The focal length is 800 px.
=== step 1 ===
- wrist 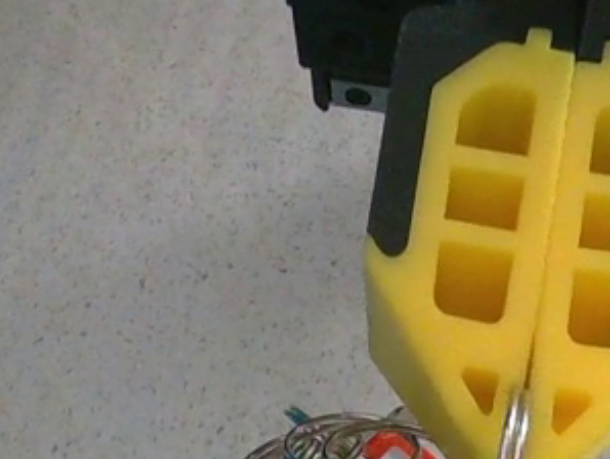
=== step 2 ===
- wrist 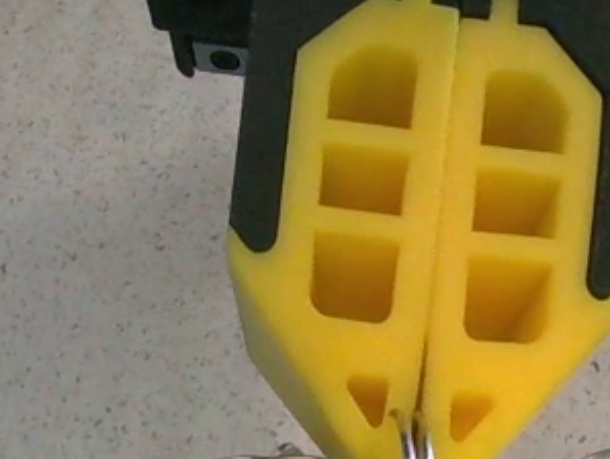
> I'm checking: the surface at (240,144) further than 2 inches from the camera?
Yep.
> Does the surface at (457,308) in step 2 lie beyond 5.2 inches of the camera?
Nope.
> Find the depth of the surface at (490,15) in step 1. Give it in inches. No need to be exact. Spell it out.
Five inches.
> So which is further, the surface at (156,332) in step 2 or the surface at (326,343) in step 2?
The surface at (156,332) in step 2.
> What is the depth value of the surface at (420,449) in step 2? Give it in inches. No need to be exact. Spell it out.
Four inches.
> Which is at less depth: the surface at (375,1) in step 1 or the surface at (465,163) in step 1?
The surface at (465,163) in step 1.
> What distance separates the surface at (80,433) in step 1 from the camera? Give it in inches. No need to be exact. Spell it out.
Eighteen inches.
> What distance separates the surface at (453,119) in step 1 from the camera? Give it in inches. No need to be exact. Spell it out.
Four inches.
